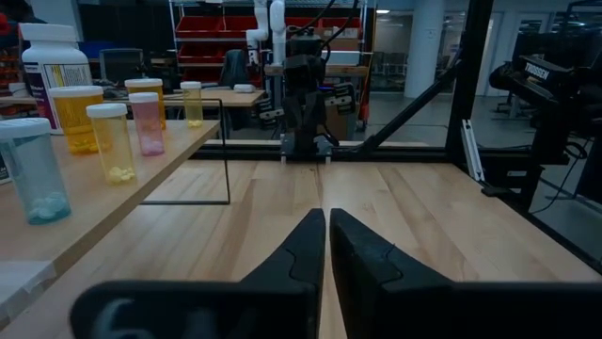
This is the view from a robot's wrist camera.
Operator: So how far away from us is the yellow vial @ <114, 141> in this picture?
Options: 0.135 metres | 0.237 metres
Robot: 0.237 metres
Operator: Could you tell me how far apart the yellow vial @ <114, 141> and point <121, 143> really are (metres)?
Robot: 0.006 metres
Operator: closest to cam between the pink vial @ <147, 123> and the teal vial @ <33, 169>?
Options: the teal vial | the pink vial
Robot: the teal vial
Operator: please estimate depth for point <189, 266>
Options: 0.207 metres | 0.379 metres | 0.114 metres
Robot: 0.379 metres
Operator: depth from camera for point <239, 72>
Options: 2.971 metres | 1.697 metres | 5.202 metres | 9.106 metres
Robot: 2.971 metres
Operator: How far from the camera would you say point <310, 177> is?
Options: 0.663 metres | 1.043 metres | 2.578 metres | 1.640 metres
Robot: 0.663 metres
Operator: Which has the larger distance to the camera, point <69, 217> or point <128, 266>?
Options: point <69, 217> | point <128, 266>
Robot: point <128, 266>
